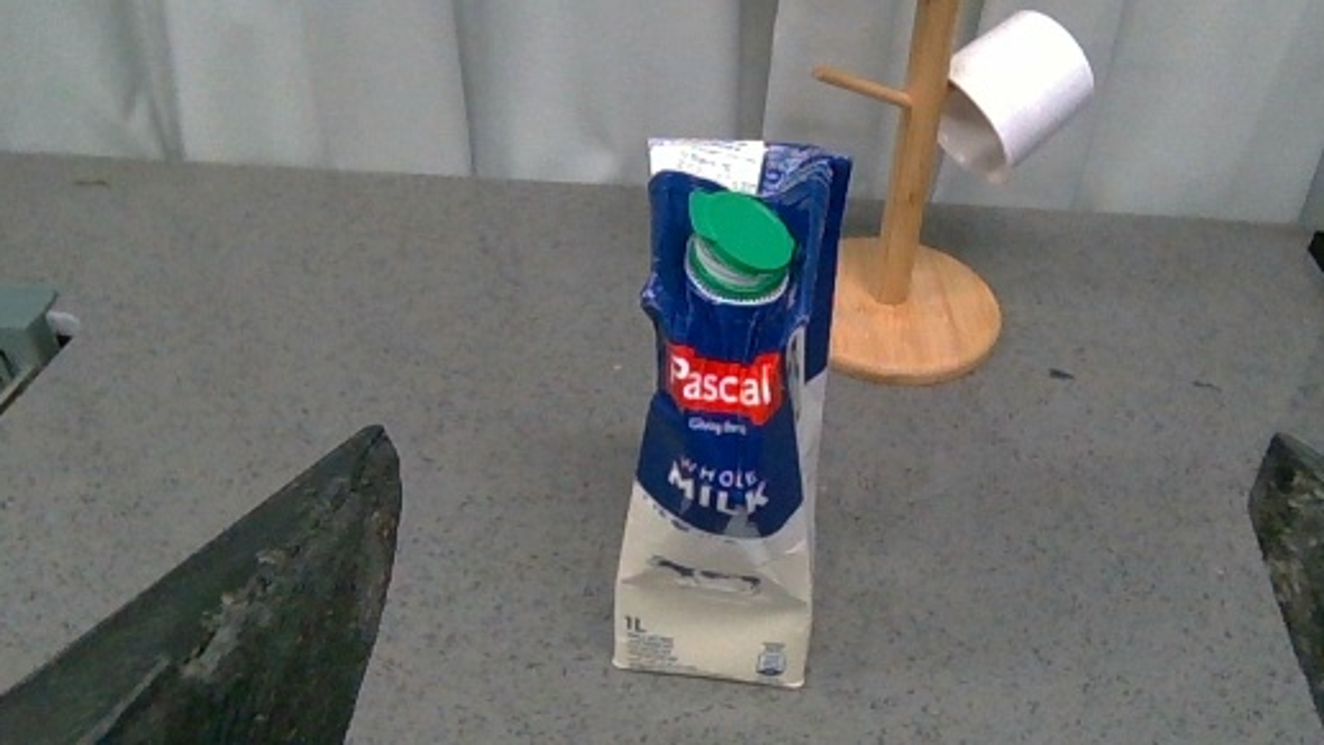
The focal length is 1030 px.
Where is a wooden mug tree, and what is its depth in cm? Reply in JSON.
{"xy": [915, 316], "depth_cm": 58.5}
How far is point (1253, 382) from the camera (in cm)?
57.0
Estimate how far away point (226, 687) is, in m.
0.070
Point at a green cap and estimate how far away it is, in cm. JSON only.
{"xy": [738, 257], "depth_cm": 29.3}
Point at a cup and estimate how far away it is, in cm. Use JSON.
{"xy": [1023, 78], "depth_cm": 51.4}
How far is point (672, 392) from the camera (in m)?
0.301
